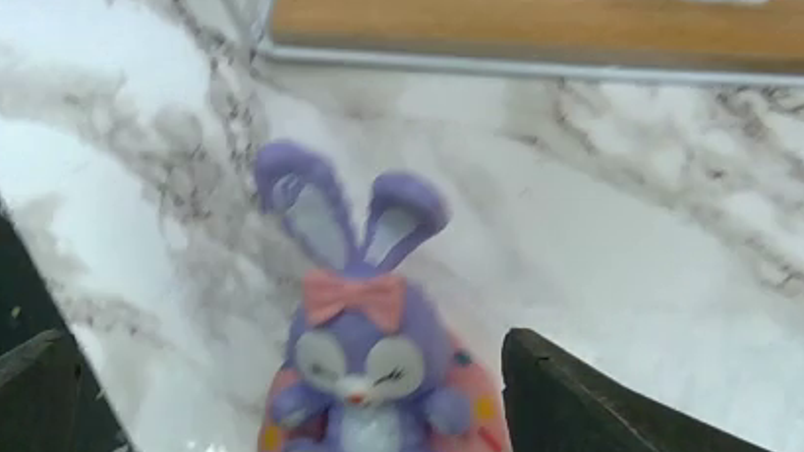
Robot, is the purple bunny toy at (366,344) under 0.4 inches from your finger tips? (Y/N)
N
